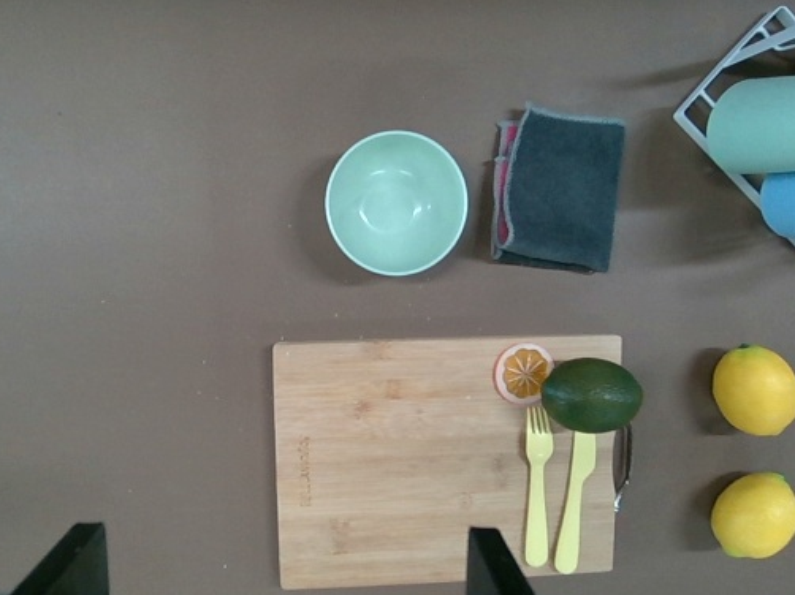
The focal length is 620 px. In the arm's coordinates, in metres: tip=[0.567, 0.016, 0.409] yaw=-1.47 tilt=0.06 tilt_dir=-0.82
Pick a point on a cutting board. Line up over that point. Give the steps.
Cutting board: pixel (441, 461)
Where the gripper would land: (296, 350)
Offset right in the picture: about 0.134 m
Offset up in the picture: about -0.108 m
Picture right, in the arm's axes = (cos(yaw), sin(yaw)) = (cos(-1.47), sin(-1.47)) = (0.101, -0.995)
Picture up, in the arm's axes = (-sin(yaw), cos(yaw)) = (0.995, 0.101)
Move = offset right * picture right + offset up * picture up = 0.134 * (0.101, -0.995) + (-0.108) * (0.995, 0.101) = (-0.094, -0.144) m
New position = tip + move = (0.567, 0.016) + (-0.094, -0.144) = (0.473, -0.128) m
Length of the move = sqrt((-0.094)^2 + (-0.144)^2) = 0.172 m
Lined up before moving (within 0.02 m)? 0.172 >= 0.02, so no
